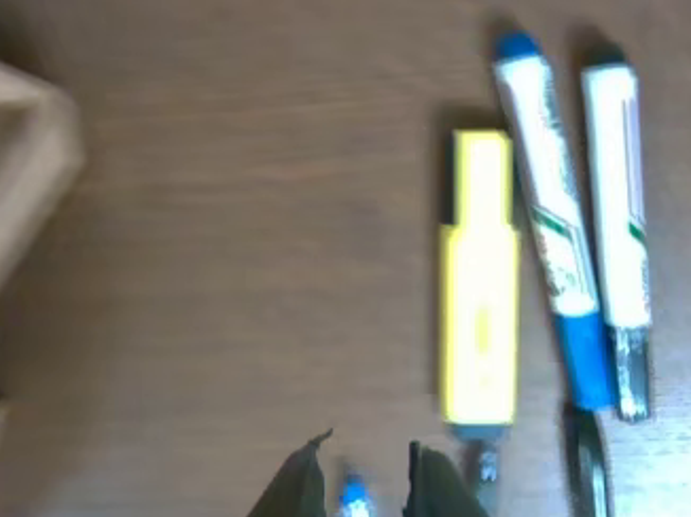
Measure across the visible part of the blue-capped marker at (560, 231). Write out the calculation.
Actual size ~ 14.3 cm
Edges: (514, 35), (603, 410)
Size in the image = sqrt((603 - 514)**2 + (410 - 35)**2) = 385 px
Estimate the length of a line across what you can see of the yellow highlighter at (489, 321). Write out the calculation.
Actual size ~ 2.7 cm
Edges: (444, 321), (518, 321)
Size in the image = 518 - 444 = 74 px
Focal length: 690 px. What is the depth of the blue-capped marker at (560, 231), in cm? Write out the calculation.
Depth = focal length * actual size / size in the image = 690 * 14.3 / 385 = 25.6 cm
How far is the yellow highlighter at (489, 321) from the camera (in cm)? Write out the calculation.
Depth = focal length * actual size / size in the image = 690 * 2.7 / 74 = 25.2 cm
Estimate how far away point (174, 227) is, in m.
0.266
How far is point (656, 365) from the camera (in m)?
0.270
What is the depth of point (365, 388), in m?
0.275
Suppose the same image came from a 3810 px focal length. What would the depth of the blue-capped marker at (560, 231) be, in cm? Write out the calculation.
Depth = focal length * actual size / size in the image = 3810 * 14.3 / 385 = 141.5 cm
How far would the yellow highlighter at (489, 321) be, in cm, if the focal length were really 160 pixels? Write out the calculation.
Depth = focal length * actual size / size in the image = 160 * 2.7 / 74 = 5.8 cm
